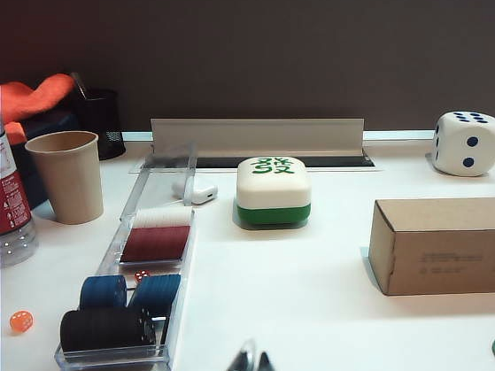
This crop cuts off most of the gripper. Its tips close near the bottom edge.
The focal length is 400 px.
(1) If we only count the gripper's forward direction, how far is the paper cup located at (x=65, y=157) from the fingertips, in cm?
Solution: 34.3 cm
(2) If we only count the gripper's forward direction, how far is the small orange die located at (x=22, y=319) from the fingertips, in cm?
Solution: 17.2 cm
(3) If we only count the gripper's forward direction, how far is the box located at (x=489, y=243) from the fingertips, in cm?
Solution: 22.8 cm
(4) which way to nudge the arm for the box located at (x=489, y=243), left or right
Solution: right
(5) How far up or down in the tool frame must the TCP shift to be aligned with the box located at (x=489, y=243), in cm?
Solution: 11.8 cm down
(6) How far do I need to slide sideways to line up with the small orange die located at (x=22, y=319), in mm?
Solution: 206 mm left
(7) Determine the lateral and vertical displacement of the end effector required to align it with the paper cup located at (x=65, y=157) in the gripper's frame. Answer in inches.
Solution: 9.4 in left, 3.4 in down
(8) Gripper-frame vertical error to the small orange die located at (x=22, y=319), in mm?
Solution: 155 mm down
